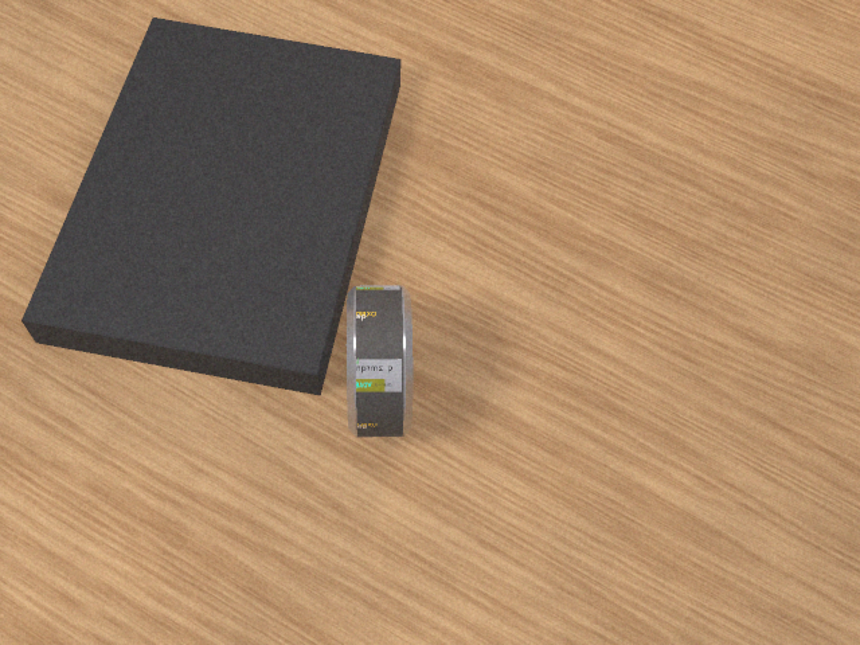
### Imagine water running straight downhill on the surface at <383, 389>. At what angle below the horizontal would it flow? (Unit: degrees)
47°

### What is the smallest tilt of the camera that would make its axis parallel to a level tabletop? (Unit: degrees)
61°

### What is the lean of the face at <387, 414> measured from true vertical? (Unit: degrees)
21°

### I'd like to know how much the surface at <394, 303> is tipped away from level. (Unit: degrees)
22°

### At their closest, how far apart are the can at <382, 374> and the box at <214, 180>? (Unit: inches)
0.4 in

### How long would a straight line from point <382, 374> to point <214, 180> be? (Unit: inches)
7.7 in

